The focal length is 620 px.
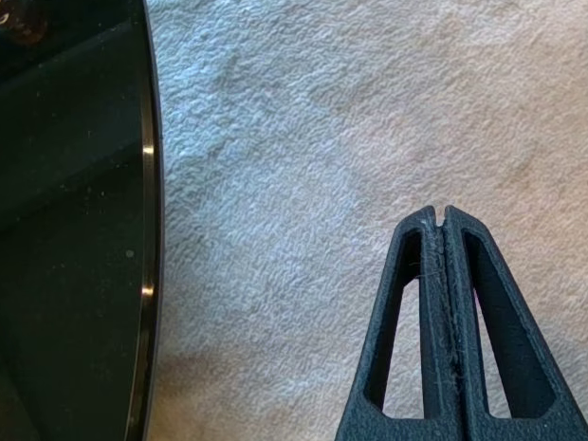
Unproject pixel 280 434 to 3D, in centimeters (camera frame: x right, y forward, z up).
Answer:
(-1.3, 64.0, -22.4)

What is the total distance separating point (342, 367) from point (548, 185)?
29.2 centimetres

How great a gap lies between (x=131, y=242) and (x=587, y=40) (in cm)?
60.4

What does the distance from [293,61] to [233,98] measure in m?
0.075

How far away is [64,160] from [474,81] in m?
0.527

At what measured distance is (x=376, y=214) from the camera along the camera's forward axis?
0.655 meters

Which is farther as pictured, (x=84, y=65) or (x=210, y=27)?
(x=210, y=27)

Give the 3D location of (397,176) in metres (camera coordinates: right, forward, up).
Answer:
(0.111, 0.657, 0.045)

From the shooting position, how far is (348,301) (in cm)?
64.8

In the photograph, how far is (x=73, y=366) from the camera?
0.717ft

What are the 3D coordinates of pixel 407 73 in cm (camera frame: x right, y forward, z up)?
(12.3, 67.0, 15.7)

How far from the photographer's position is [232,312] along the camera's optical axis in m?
0.662

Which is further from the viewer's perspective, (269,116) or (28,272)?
(269,116)

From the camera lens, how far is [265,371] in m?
0.650

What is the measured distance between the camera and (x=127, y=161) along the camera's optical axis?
0.225 metres

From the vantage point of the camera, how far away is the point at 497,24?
665 millimetres

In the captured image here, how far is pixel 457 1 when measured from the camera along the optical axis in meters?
0.674

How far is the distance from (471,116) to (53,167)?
0.515m

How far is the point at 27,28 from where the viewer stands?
9.31 inches

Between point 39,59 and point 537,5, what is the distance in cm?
58.3
